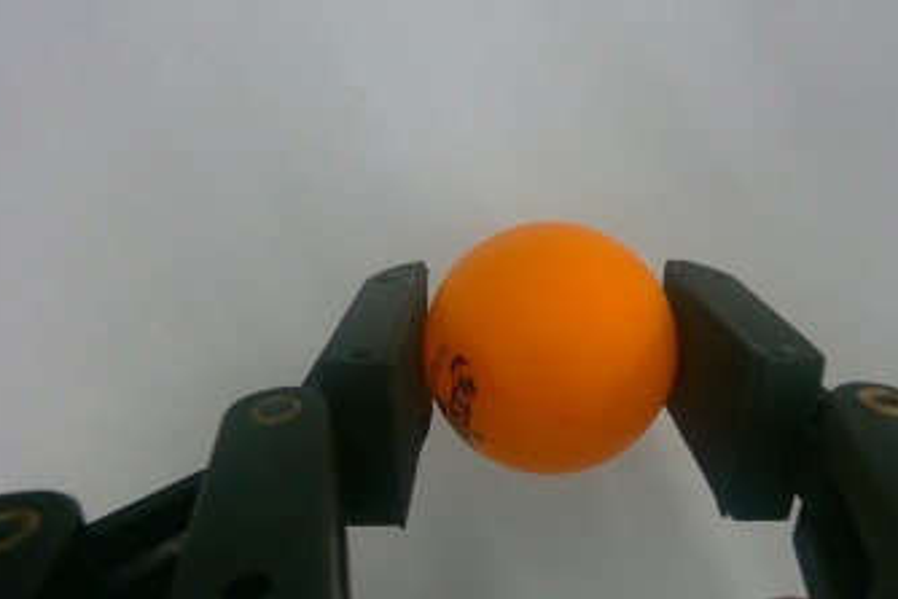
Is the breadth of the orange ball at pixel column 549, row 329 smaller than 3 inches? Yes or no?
yes
